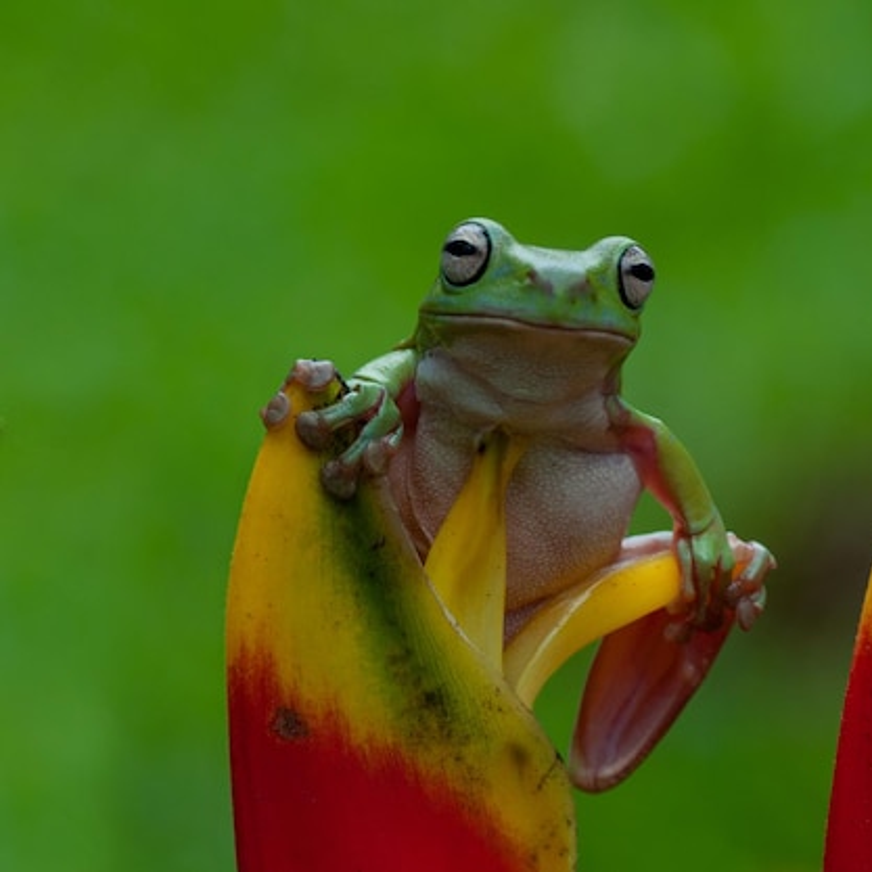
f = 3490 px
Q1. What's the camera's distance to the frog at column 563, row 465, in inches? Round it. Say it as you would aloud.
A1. Sixteen inches

